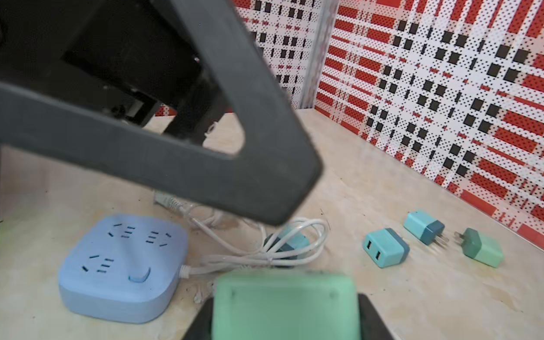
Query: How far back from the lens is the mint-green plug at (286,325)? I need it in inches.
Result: 3.1 inches.
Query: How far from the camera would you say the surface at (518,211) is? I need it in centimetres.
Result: 57.6 centimetres.
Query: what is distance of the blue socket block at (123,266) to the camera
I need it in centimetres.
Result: 27.9 centimetres.
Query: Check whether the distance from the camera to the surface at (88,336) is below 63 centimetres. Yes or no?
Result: Yes.
